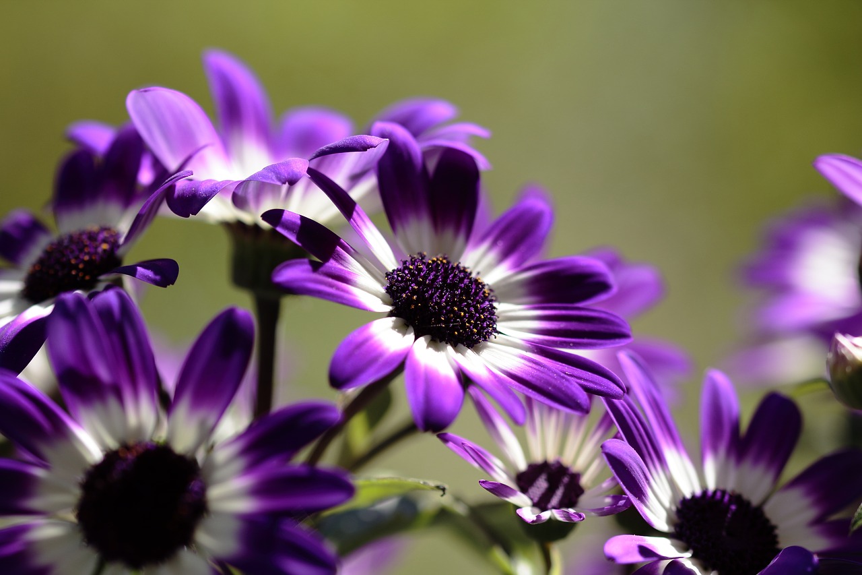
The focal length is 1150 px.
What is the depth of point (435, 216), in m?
0.14
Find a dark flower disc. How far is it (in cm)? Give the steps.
Location: (141, 504)
Opposite edges: (85, 540), (197, 466)
Size in pixels = √((197 − 85)² + (540 − 466)²) = 134 px
Real size ≈ 1.4 cm
Depth = focal length × real size ÷ size in pixels = 1150 × 1.4 ÷ 134 = 12.0 cm
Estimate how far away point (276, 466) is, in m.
0.11
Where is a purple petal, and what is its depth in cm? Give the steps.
Location: (209, 378)
Opposite edges: (178, 451), (240, 311)
Size in pixels = √((240 − 178)² + (451 − 311)²) = 153 px
Real size ≈ 1.6 cm
Depth = focal length × real size ÷ size in pixels = 1150 × 1.6 ÷ 153 = 12.0 cm
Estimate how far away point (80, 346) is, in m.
0.12
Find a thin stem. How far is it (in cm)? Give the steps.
Location: (265, 349)
Opposite edges: (264, 414), (267, 294)
Size in pixels = √((267 − 264)² + (414 − 294)²) = 120 px
Real size ≈ 1.5 cm
Depth = focal length × real size ÷ size in pixels = 1150 × 1.5 ÷ 120 = 14.4 cm
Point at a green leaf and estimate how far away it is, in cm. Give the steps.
Location: (384, 491)
Opposite edges: (323, 513), (445, 485)
Size in pixels = √((445 − 323)² + (513 − 485)²) = 125 px
Real size ≈ 1.5 cm
Depth = focal length × real size ÷ size in pixels = 1150 × 1.5 ÷ 125 = 13.8 cm
